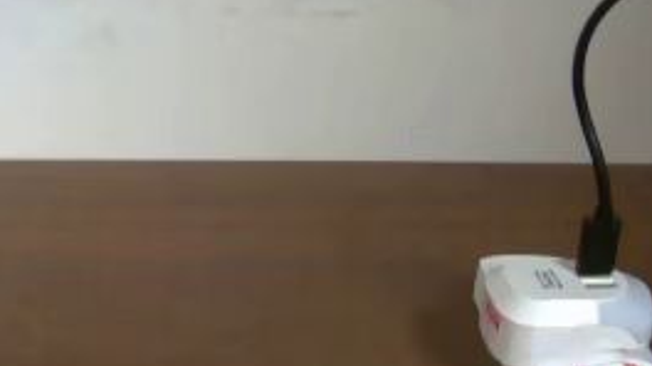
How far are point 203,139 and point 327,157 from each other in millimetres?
98

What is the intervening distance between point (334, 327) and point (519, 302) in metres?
0.108

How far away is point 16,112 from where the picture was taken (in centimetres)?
59.7

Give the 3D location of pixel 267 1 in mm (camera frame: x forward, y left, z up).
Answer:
(588, 44, 129)

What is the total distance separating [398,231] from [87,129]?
0.252 m

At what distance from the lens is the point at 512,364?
369 mm

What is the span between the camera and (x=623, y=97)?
651 mm

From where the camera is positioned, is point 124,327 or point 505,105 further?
point 505,105

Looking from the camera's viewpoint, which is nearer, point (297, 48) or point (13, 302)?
point (13, 302)

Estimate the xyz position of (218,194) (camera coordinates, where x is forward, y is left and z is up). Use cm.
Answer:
(57.5, 7.9, -0.8)

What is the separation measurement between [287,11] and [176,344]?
0.283m

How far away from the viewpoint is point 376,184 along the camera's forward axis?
1.999 feet

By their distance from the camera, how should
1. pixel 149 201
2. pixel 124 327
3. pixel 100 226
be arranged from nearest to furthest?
pixel 124 327 → pixel 100 226 → pixel 149 201

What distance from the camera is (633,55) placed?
637mm

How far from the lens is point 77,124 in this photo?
607 millimetres

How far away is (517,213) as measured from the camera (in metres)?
0.579

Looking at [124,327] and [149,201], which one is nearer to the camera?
[124,327]

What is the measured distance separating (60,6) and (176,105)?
111 mm

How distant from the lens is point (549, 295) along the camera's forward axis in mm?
366

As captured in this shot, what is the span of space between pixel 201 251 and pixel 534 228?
0.224 metres

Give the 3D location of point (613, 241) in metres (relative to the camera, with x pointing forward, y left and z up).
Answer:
(0.377, -0.126, -0.027)

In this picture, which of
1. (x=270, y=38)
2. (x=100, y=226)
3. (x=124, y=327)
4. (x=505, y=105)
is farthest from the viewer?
(x=505, y=105)

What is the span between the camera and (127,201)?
55.8cm
